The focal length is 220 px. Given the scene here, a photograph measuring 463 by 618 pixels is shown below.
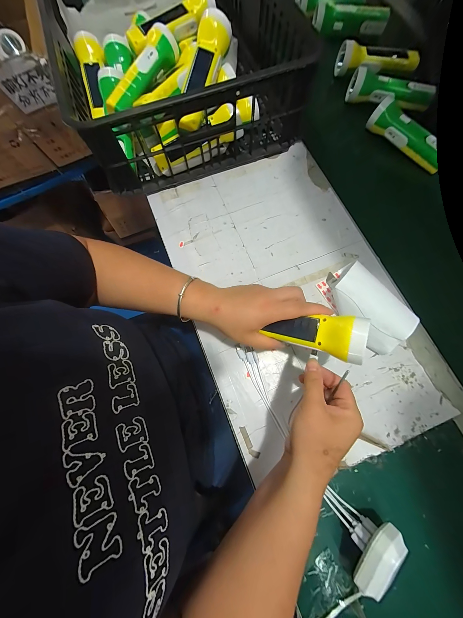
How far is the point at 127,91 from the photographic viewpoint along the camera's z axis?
348 mm

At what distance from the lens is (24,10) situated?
2.025 feet

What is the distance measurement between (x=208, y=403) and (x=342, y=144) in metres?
0.621

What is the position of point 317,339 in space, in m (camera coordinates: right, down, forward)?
(0.099, 0.035, 0.253)

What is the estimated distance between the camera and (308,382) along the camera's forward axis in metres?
0.244

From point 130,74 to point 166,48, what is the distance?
0.084 m

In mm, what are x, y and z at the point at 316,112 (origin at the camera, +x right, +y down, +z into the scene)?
(202, -468, 528)

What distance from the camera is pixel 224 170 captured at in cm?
43.4

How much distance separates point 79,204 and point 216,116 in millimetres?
671

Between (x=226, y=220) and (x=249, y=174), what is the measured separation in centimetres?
11.1

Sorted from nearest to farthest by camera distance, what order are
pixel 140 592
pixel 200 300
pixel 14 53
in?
1. pixel 140 592
2. pixel 200 300
3. pixel 14 53

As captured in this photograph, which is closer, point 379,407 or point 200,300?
point 200,300

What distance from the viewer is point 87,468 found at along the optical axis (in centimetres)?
16.1

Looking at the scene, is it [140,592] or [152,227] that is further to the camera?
[152,227]

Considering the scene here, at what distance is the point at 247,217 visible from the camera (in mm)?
406

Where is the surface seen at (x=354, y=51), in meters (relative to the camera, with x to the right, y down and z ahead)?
(0.247, -0.517, 0.444)

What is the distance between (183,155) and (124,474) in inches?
18.16

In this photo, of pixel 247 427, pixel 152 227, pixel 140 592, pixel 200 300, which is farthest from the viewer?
pixel 152 227

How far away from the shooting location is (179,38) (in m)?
0.393

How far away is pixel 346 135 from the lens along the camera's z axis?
1.630 feet

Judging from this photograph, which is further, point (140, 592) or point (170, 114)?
point (170, 114)

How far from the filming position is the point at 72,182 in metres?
0.730

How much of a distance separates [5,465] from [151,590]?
129 millimetres
